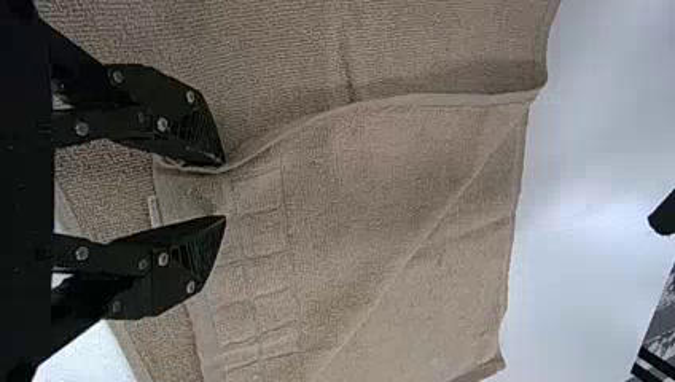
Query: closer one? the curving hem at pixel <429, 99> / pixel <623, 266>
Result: The curving hem at pixel <429, 99>
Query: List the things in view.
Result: A tan towel, a black two-fingered gripper, a white surface, and a dark object and a patterned black-and-grey item at the right edge.
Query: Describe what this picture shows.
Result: A black gripper is at the edge of a partly folded tan towel lying on a white surface.
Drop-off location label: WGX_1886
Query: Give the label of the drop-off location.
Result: WGX_1886
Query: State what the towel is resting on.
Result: The towel is on a white surface.
